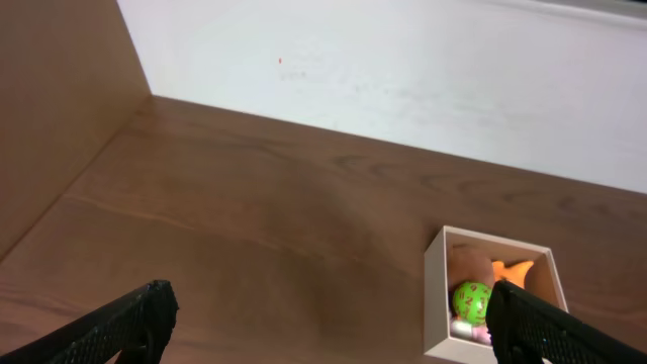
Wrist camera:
The distance of the surface at (520, 17) from the surface at (309, 219) is about 52.4 cm.
In this image, the depth of the surface at (515, 178) is roughly 79.9 cm.
The surface at (361, 229) is at a depth of 66.4 cm.
From the surface at (515, 178) to the surface at (224, 224) it is 68.5 cm.
The Euclidean distance from the surface at (72, 216) to the surface at (289, 219) measures 41.4 cm.
From the viewpoint of this photo, the surface at (224, 224) is 64.0 cm away.
The camera sees the surface at (289, 219) at a depth of 66.2 cm.
Relative to the camera, the surface at (309, 219) sits at a depth of 66.7 cm.
